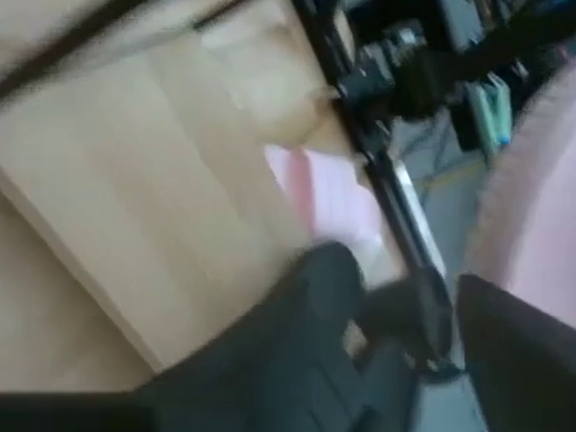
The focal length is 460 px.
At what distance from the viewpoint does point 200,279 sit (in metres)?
0.315

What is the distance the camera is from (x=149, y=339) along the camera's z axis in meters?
0.275

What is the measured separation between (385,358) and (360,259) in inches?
7.94

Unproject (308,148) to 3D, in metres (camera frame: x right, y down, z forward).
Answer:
(0.026, -0.083, 0.569)

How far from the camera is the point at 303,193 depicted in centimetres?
48.6

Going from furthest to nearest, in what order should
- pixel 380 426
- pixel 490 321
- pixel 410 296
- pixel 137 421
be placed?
pixel 410 296 → pixel 380 426 → pixel 490 321 → pixel 137 421

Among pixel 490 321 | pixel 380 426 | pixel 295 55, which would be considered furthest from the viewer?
pixel 295 55

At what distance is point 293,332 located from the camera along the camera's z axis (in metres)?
0.083

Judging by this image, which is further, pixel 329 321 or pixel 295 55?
pixel 295 55

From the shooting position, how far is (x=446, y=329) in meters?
0.568

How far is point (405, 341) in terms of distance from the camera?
1.717ft

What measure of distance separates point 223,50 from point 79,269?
0.295 m

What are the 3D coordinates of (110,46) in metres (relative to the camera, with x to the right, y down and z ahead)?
(-0.107, -0.104, 0.298)

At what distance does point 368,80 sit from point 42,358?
0.580 metres

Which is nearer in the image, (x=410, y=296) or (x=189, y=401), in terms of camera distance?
(x=189, y=401)

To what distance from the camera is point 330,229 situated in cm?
48.5

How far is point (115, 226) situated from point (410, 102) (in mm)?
484

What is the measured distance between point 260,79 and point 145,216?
0.280m

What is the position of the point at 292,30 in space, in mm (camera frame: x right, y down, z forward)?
(7, -242, 610)

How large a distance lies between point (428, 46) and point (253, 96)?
53.2 cm

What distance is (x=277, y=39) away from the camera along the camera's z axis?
0.571 meters

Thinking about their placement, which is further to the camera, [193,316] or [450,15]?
[450,15]

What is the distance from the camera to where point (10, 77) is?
0.647 feet
